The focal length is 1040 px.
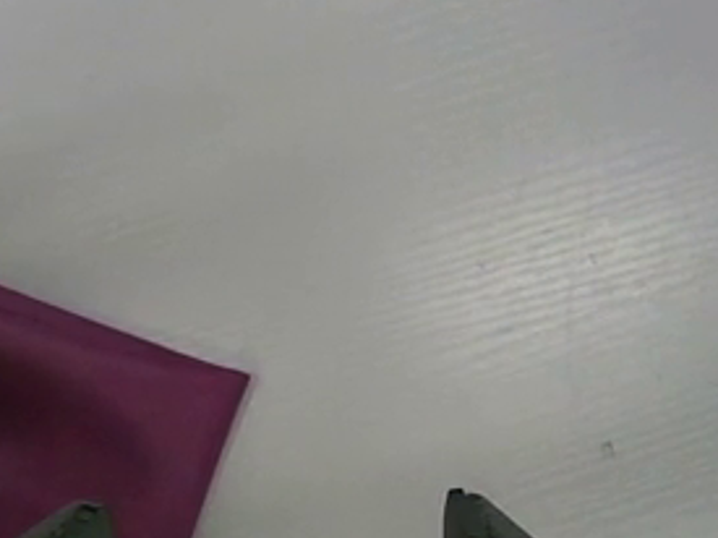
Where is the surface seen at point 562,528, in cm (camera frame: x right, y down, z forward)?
(5.8, 7.4, 29.1)

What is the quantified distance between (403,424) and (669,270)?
0.088 metres

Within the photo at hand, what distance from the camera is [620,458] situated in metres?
0.294

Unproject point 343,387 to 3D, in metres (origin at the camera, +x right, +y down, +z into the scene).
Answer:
(-0.005, 0.035, 0.301)

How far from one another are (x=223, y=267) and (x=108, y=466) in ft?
0.222

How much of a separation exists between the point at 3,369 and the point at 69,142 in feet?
0.235

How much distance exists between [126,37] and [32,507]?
0.144 m

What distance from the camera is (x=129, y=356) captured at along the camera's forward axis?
0.301 m

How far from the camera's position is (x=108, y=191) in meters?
0.313

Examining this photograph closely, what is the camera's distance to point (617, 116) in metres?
0.308

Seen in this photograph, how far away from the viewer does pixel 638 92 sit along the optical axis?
0.309 meters

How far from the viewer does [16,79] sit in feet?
1.048

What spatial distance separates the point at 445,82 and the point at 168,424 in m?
0.129

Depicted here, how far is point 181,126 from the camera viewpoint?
315 millimetres

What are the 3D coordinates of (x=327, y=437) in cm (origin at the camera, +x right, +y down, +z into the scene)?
(-0.9, 4.9, 29.9)

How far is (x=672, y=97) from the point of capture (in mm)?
308

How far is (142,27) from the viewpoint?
1.049ft

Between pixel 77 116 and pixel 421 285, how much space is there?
116 millimetres
